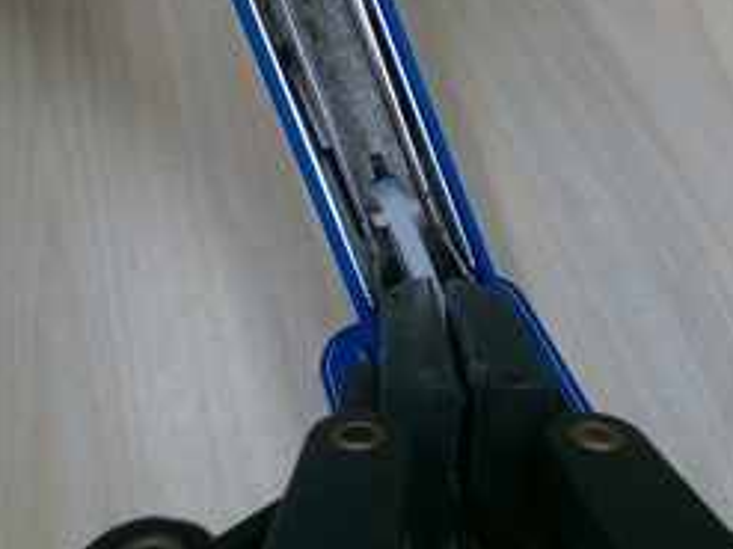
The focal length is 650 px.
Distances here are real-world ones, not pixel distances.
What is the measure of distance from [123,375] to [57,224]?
0.047 metres

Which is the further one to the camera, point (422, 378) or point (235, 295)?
point (235, 295)

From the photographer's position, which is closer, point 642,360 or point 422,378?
point 422,378

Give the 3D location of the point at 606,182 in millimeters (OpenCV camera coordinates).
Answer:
(61, -23, 162)

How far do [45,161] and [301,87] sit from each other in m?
0.109

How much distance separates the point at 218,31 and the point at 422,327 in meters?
0.143

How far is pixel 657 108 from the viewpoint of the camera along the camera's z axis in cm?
16.9

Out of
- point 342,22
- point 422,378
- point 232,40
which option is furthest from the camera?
point 232,40

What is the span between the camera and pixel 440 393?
0.068m

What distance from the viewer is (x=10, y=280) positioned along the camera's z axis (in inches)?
6.47

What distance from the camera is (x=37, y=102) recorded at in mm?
185

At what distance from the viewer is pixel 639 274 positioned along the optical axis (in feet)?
0.497

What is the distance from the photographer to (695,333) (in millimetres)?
145

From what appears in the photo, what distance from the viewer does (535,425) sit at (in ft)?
0.225

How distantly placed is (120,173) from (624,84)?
137 millimetres

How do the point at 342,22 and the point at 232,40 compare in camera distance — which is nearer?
the point at 342,22

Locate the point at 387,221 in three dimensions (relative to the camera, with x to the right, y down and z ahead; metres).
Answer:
(0.003, -0.009, 0.104)

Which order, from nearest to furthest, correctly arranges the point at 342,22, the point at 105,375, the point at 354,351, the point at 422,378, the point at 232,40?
the point at 422,378 → the point at 342,22 → the point at 354,351 → the point at 105,375 → the point at 232,40

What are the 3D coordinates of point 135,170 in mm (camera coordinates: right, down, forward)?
(-62, -28, 174)

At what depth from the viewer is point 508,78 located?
0.177 meters

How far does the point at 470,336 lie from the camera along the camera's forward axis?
7.9cm

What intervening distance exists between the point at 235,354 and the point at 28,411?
5.0 cm

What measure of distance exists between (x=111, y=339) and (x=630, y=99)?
0.147 meters
